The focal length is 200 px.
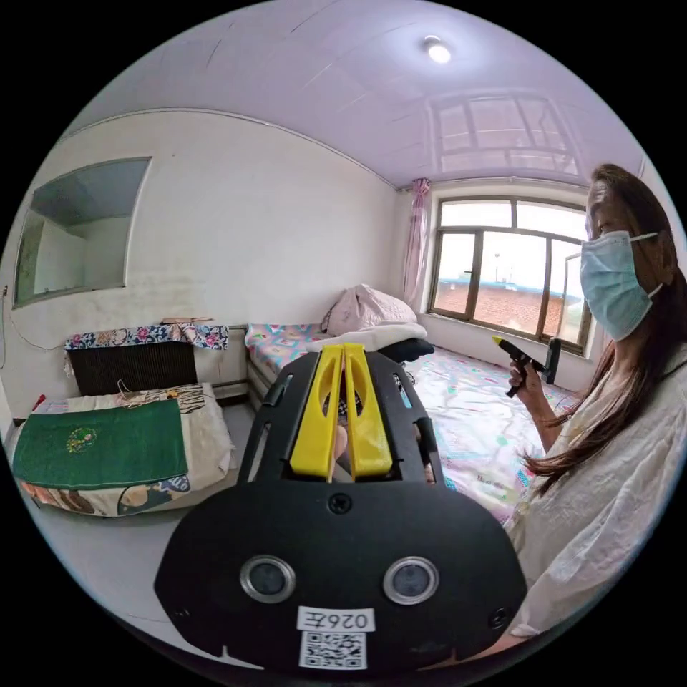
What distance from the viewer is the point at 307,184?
1.367 meters

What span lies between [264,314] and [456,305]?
2.005 meters

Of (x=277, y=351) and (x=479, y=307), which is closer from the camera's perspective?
(x=277, y=351)

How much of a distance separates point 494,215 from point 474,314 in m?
1.152

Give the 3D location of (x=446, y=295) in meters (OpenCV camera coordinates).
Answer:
(1.155, -0.637, 2.143)

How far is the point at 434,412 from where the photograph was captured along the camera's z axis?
2.405ft

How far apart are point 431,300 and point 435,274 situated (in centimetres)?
32.2

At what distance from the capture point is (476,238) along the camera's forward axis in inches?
67.85

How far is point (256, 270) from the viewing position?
1367 mm

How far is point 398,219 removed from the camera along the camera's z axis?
2.115 metres

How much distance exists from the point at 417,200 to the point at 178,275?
239.1cm

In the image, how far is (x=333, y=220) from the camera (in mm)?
1653

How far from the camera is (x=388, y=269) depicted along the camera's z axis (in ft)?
7.661

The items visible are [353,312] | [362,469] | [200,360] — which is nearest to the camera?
[362,469]

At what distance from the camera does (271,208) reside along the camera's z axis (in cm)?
127.5

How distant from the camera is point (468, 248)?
1.829 m

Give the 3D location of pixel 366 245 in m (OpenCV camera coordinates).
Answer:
(0.198, -1.117, 1.997)

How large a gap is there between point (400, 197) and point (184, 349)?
2722 mm

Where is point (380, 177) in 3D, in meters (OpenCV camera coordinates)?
(0.376, -1.969, 1.793)

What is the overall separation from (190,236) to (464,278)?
2550 millimetres

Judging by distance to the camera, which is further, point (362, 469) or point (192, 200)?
point (192, 200)

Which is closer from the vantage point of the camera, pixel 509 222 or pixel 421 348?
pixel 421 348

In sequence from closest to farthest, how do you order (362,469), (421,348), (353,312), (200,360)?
1. (362,469)
2. (421,348)
3. (200,360)
4. (353,312)
